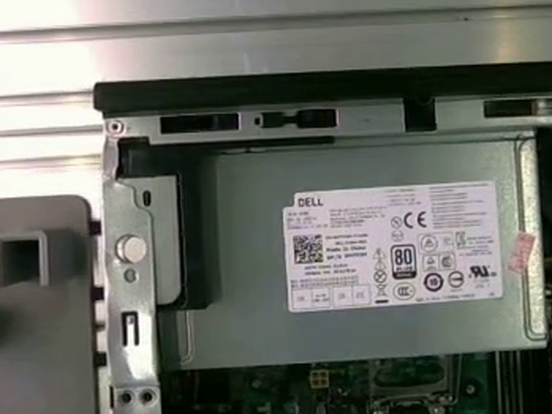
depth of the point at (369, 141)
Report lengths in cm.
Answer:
Depth: 22.1 cm.
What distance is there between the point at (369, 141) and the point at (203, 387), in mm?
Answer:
Straight line: 171 mm.
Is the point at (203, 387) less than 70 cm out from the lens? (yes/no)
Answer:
Yes.
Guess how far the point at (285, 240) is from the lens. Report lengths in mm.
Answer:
Maybe 224 mm.
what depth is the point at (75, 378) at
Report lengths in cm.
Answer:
Estimated at 37.9 cm.
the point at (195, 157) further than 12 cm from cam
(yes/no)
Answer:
Yes.
